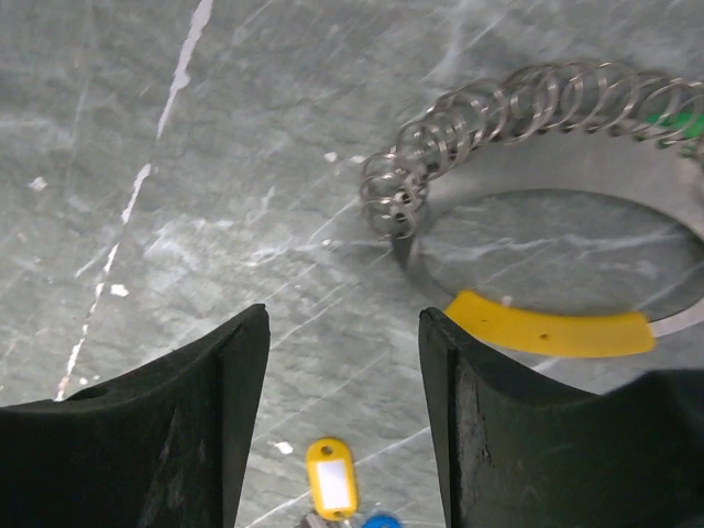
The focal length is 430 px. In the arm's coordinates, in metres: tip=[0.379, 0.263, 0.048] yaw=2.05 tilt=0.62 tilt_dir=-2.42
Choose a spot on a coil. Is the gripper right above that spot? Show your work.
Coil: at (568, 96)
Where the gripper would land: (368, 275)
Offset right in the image ≈ 0.073 m
Offset up in the image ≈ 0.073 m
Image right, in the arm's axes = (cos(yaw), sin(yaw)) = (cos(2.05), sin(2.05)) = (-0.461, 0.887)
Image up, in the arm's axes = (-sin(yaw), cos(yaw)) = (-0.887, -0.461)
Move = offset right × image right + offset up × image up = 0.073 × (-0.461, 0.887) + 0.073 × (-0.887, -0.461) = (-0.098, 0.031) m
New position = tip + move = (0.379, 0.263) + (-0.098, 0.031) = (0.281, 0.294) m
Length of the move = √((-0.098)² + 0.031²) = 0.103 m
Lined up (within 0.02 m)? 0.103 ≥ 0.02, so no
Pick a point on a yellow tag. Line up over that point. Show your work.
Yellow tag: at (328, 459)
Where the gripper would land: (368, 275)
Offset right in the image ≈ -0.018 m
Offset up in the image ≈ -0.095 m
Image right, in the arm's axes = (cos(yaw), sin(yaw)) = (cos(2.05), sin(2.05)) = (-0.461, 0.887)
Image up, in the arm's axes = (-sin(yaw), cos(yaw)) = (-0.887, -0.461)
Move = offset right × image right + offset up × image up = -0.018 × (-0.461, 0.887) + (-0.095) × (-0.887, -0.461) = (0.093, 0.028) m
New position = tip + move = (0.379, 0.263) + (0.093, 0.028) = (0.472, 0.291) m
Length of the move = √(0.093² + 0.028²) = 0.097 m
Lined up already (within 0.02 m)? 0.097 ≥ 0.02, so no
